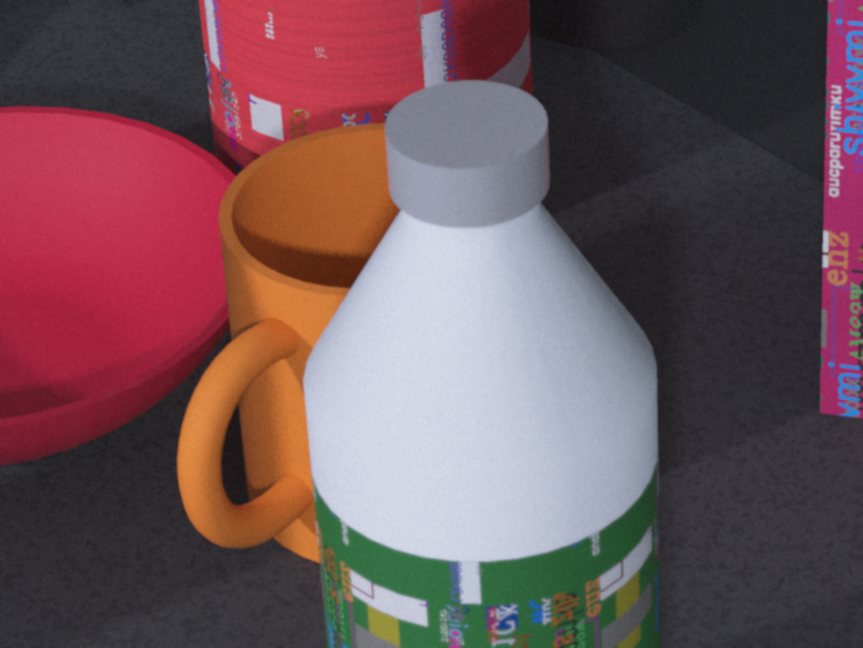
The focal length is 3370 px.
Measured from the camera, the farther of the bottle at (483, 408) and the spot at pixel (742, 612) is the spot at pixel (742, 612).
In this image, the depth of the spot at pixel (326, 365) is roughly 64.3 centimeters.
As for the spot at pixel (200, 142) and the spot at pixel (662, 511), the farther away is the spot at pixel (200, 142).
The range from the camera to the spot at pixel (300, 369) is 77.9 centimeters.
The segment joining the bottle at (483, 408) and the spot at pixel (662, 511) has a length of 20.6 centimeters.
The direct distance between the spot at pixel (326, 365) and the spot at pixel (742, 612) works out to 18.4 centimeters.
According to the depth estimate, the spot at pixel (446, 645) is 64.9 centimeters from the camera.
